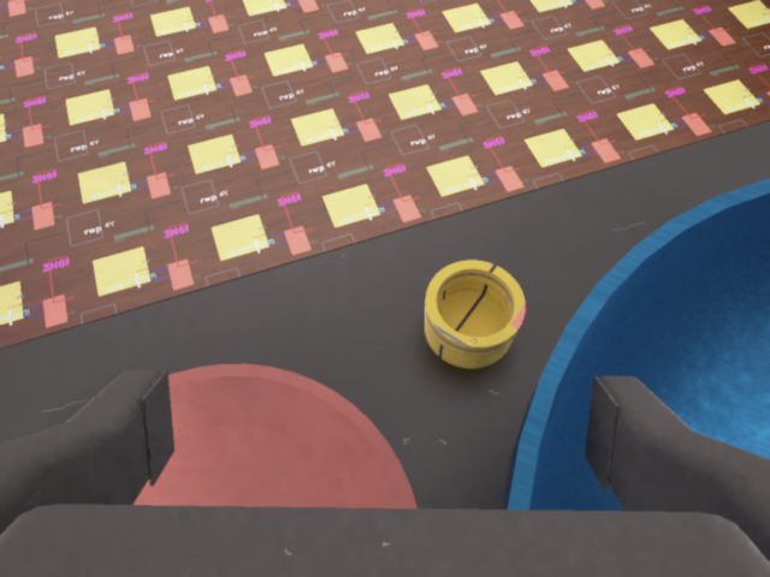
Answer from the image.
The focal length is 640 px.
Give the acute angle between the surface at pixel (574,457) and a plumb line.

Approx. 32°

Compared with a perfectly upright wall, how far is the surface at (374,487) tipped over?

Approx. 52°

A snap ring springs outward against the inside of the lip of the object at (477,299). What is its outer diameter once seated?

Approx. 0.030 metres

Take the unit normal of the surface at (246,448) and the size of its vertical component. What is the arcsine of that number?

Approx. 90°

